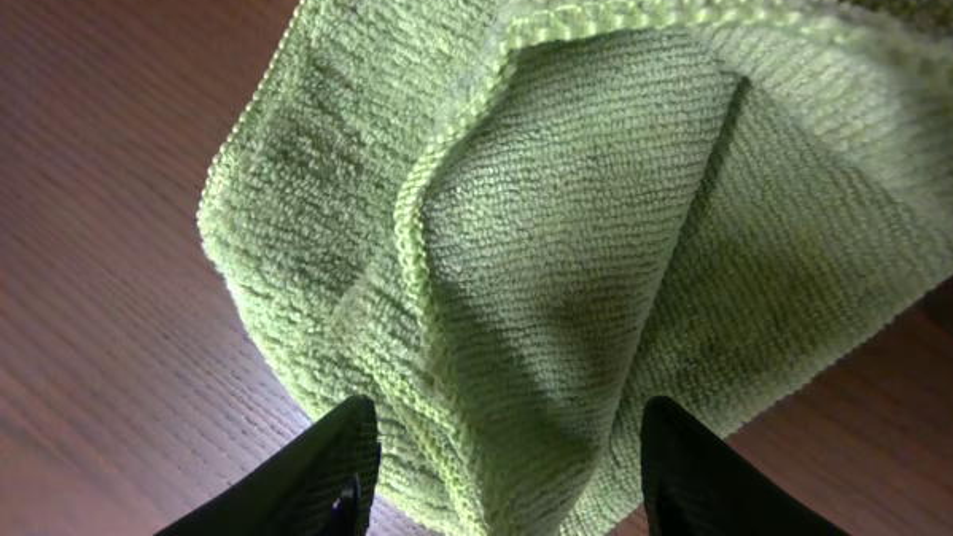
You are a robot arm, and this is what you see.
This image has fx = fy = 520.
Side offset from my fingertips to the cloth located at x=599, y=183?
right: 0.017 metres
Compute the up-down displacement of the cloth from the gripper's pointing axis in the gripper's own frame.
up: 0.043 metres
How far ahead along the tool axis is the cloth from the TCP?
0.018 metres
